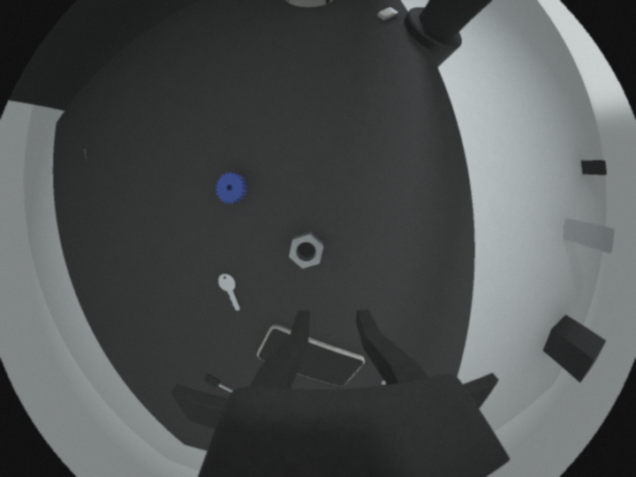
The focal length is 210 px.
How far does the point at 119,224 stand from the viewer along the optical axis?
223mm

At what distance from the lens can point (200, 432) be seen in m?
0.33

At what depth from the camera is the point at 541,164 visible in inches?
34.11

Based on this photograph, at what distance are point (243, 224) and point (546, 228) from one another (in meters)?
2.03

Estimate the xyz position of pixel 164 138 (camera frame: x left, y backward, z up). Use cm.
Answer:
(20.0, -20.2, 13.1)

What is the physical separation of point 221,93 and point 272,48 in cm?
8.7

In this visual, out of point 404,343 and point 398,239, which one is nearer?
point 398,239

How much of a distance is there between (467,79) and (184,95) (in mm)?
1452

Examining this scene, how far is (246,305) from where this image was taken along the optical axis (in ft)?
0.81

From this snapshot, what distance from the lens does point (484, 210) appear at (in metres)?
0.94

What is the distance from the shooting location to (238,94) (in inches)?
7.70

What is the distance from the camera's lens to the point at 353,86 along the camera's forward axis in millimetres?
196

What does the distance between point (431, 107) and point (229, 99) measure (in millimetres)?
245

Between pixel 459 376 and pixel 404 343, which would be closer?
pixel 404 343

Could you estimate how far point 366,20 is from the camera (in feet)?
0.56

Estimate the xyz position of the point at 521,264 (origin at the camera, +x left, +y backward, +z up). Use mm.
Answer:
(-1473, -1011, -189)
